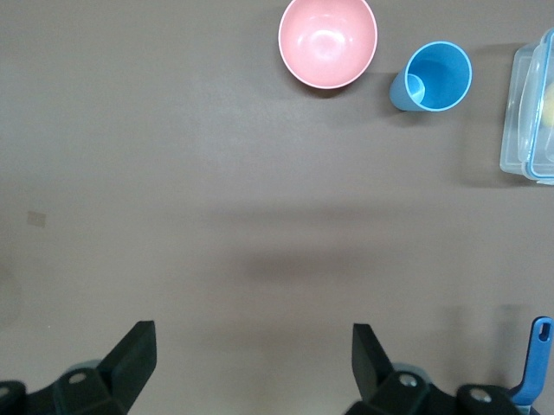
Operator: How far off is the spot at pixel 47,295 from whoever took this picture? Use inches.
Robot: 22.6 in
Operator: Tell me how far into the scene the spot at pixel 146,317 sits, measured from the camera. Use inches.
Robot: 22.8 in
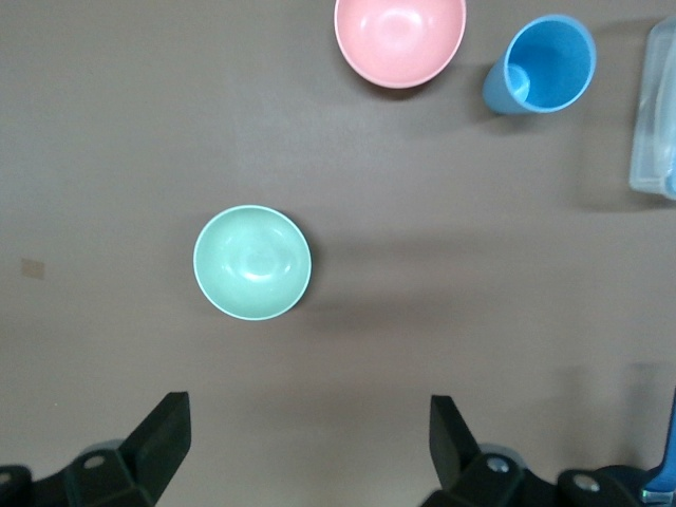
Operator: How far off is the spot at pixel 527,277 from whoever took this picture? Use inches.
Robot: 20.4 in
Operator: Tell me how far into the scene the spot at pixel 402,109 sits, measured from the camera. Use inches.
Robot: 19.0 in
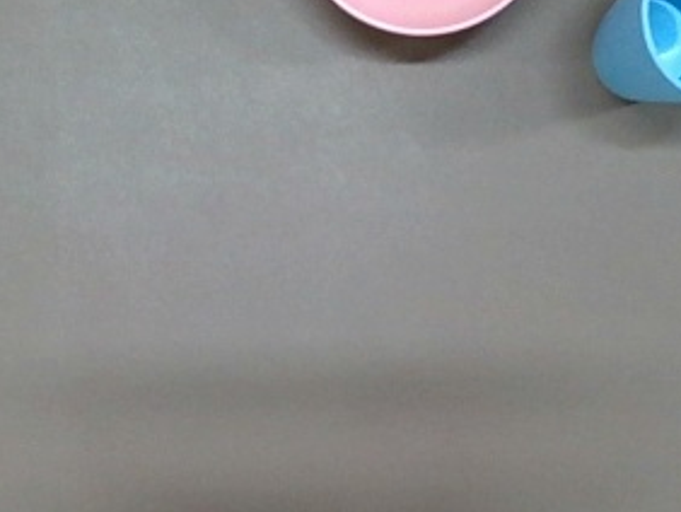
Operator: How far off is the spot at pixel 455,124 from whoever took this picture? Use inches.
Robot: 21.3 in
Operator: Tell me how far into the scene the spot at pixel 341,392 sits, measured from the camera. Use inches.
Robot: 21.3 in
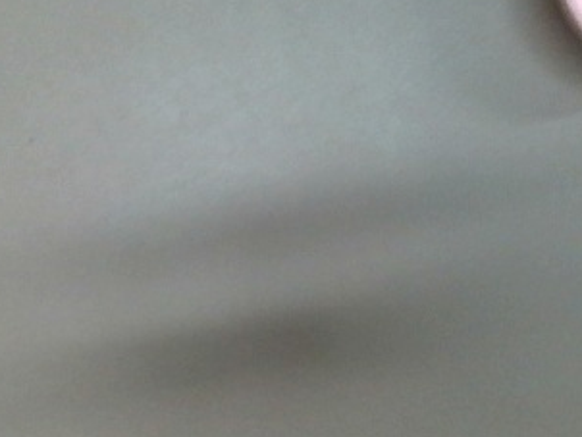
Operator: How far off is the spot at pixel 162,347 from whoever took this picture? Use inches.
Robot: 17.9 in
Operator: Tell me how far into the scene the spot at pixel 369,224 sits, measured from the camera. Use inches.
Robot: 17.8 in
